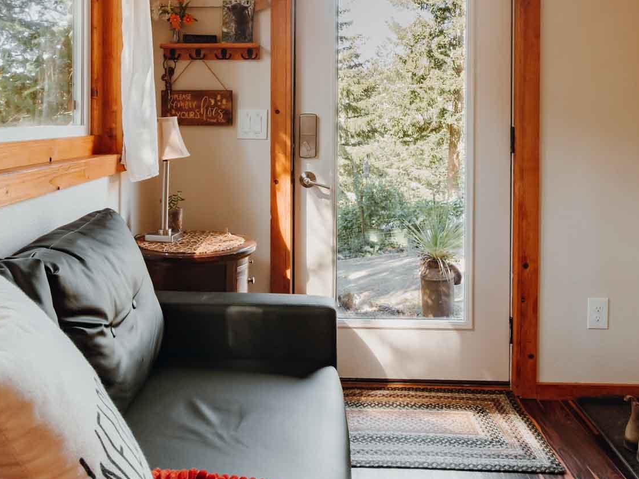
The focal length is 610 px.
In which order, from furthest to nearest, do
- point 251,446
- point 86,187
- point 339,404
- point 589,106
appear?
point 589,106 → point 86,187 → point 339,404 → point 251,446

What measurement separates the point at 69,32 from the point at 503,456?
6.92ft

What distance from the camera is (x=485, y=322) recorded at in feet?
8.87

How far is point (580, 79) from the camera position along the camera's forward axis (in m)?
2.48

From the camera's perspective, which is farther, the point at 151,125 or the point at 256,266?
the point at 256,266

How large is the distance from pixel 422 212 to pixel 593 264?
76cm

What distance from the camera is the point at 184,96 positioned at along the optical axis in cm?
263

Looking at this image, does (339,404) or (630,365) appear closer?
(339,404)

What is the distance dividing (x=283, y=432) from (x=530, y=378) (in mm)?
1600

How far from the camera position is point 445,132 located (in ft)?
8.60

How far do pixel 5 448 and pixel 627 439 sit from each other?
2.12 meters

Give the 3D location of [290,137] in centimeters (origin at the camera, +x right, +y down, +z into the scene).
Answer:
(-12, -46, 263)

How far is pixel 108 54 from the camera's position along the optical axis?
7.35 feet

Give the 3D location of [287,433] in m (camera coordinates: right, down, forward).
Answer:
(-0.07, 0.42, 1.42)

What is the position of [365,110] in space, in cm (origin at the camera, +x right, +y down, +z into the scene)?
(21, -58, 263)

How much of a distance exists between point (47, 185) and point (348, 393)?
1552 mm

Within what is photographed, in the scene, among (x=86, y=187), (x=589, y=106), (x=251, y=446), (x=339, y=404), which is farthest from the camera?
(x=589, y=106)

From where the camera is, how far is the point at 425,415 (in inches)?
99.1

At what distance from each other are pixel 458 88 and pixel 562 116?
0.46m

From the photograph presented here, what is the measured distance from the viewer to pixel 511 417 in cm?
250

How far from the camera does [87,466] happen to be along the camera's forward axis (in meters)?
0.80

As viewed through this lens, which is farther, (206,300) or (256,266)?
(256,266)

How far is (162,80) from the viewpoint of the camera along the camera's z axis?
265cm
